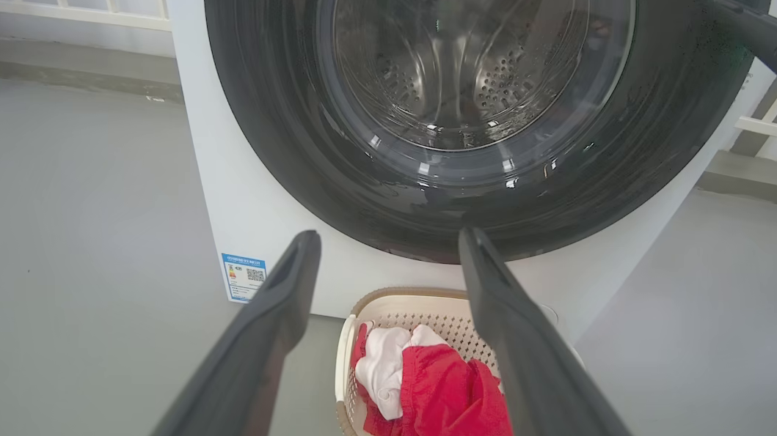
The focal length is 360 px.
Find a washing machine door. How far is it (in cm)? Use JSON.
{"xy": [273, 108], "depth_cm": 36.7}
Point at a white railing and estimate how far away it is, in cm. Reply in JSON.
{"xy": [31, 8], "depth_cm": 119.2}
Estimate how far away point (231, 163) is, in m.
0.440
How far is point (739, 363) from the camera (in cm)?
66.9
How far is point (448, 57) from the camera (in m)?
0.383
